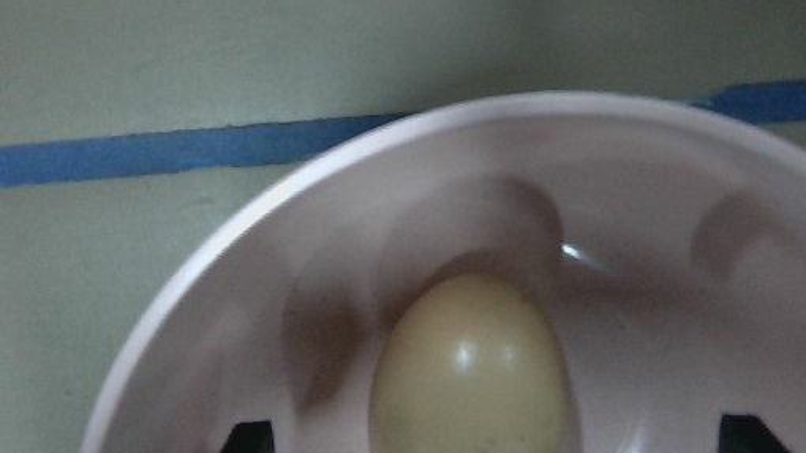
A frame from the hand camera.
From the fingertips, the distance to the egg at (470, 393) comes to 21 mm.
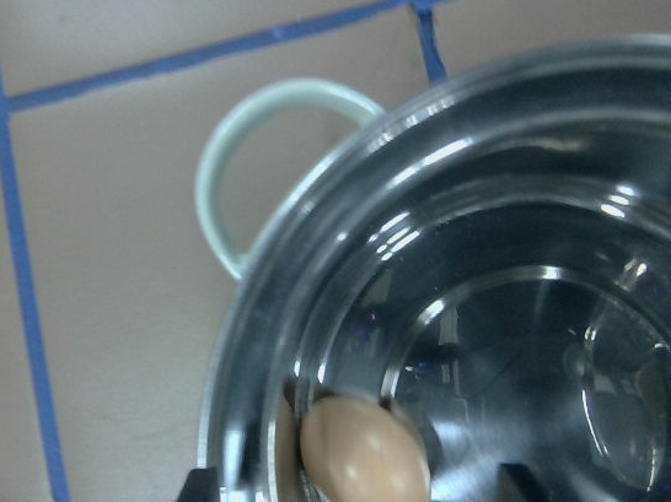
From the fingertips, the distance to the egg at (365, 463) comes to 59 mm.
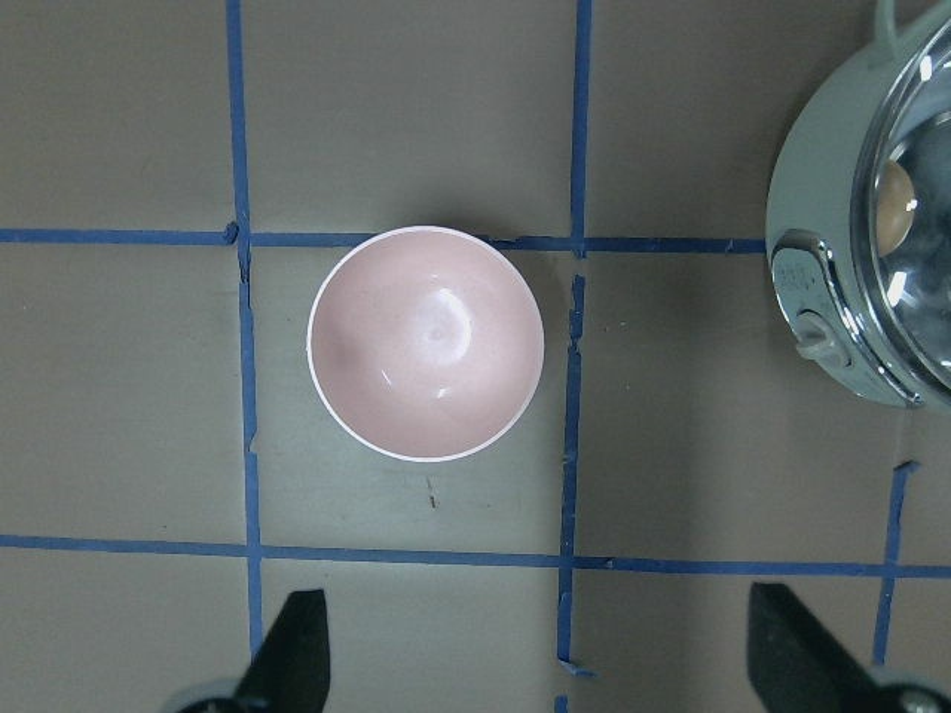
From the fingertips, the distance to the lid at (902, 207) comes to 367 mm.
